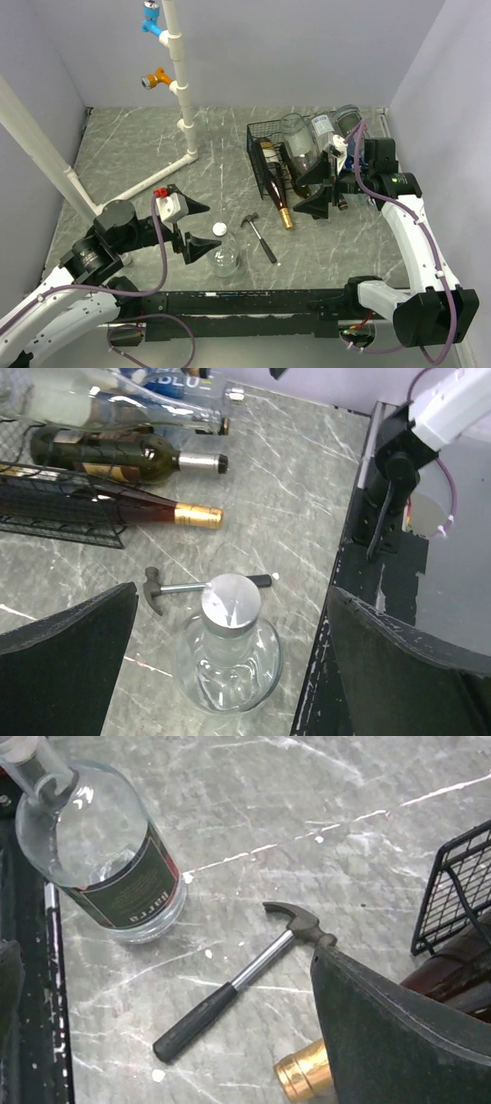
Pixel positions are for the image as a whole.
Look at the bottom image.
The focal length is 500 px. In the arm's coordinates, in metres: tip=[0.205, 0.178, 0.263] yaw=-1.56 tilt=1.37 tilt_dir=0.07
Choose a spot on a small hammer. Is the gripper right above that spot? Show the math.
Small hammer: pixel (238, 977)
Spot straight below the gripper: (269, 1077)
Offset right in the picture ≈ -0.017 m
Offset up in the picture ≈ 0.076 m
Picture right, in the arm's axes = (cos(yaw), sin(yaw)) = (cos(-1.56), sin(-1.56)) = (0.011, -1.000)
Picture up, in the arm's axes = (-sin(yaw), cos(yaw)) = (1.000, 0.011)
Move = offset right × picture right + offset up × picture up = -0.017 × (0.011, -1.000) + 0.076 × (1.000, 0.011) = (0.076, 0.018) m
Target = tip + move = (0.205, 0.178) + (0.076, 0.018) = (0.281, 0.196) m
Length of the move = √(0.076² + 0.018²) = 0.078 m
Lined up (within 0.02 m)? 0.078 ≥ 0.02, so no
